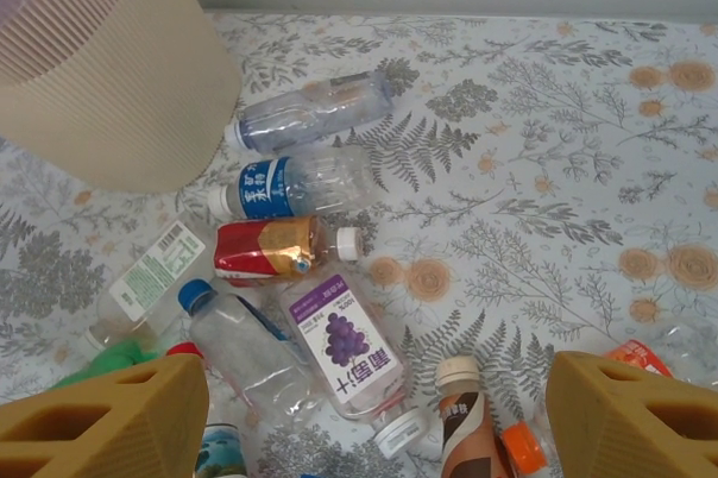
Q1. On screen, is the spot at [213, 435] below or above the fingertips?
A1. Below

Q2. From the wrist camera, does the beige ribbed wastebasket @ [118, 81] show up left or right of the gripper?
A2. left

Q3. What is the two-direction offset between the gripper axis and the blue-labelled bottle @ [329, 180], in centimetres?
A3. left by 4.2; down by 10.0

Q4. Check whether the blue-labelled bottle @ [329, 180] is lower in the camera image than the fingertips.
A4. No

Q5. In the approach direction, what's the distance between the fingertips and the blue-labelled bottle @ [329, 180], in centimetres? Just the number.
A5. 33.4

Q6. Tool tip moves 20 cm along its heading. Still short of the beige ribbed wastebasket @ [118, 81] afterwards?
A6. Yes

